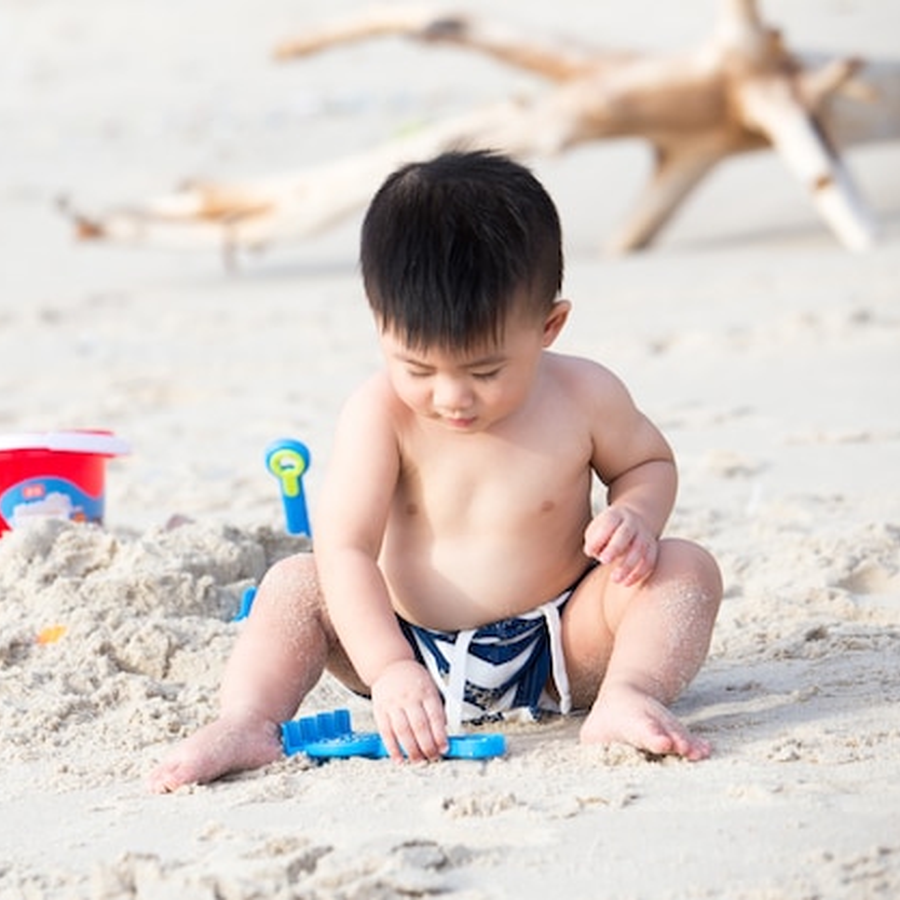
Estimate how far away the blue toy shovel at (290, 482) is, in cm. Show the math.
Opposite edges: (288, 438), (288, 533)
Physical size: about 18.1 cm
Size in the image = 533 - 438 = 95 px
Focal length: about 3660 px
Distance = focal length * physical size / size in the image = 3660 * 18.1 / 95 = 697.3 cm
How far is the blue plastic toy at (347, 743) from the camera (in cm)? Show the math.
Opposite edges: (280, 738), (504, 735)
Physical size: about 33.0 cm
Size in the image = sqrt((504 - 280)^2 + (738 - 735)^2) = 224 px
Distance = focal length * physical size / size in the image = 3660 * 33.0 / 224 = 539.2 cm
